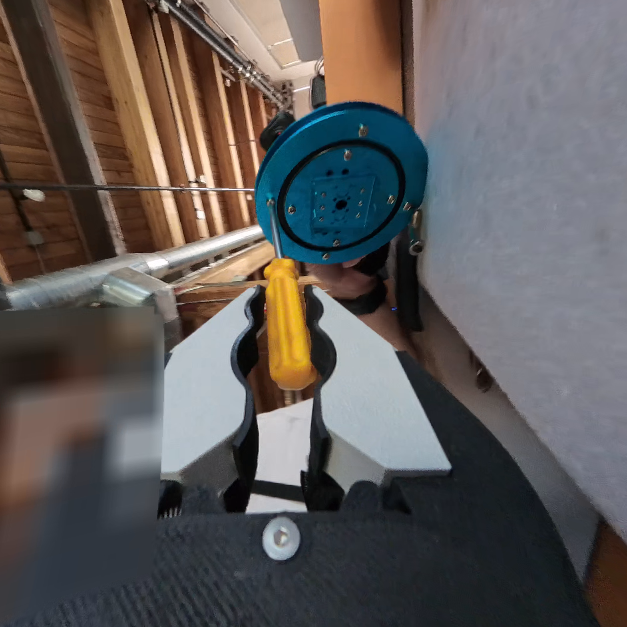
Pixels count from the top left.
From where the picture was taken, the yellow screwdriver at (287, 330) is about 12.6 cm away.
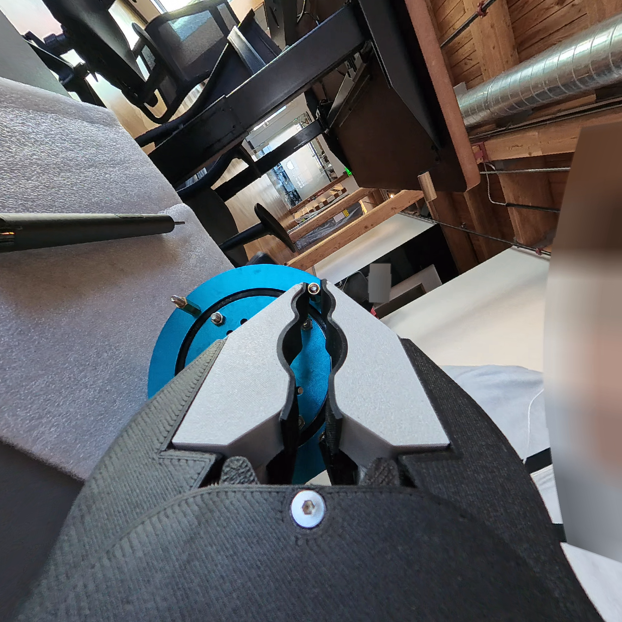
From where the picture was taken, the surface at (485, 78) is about 313.3 cm away.
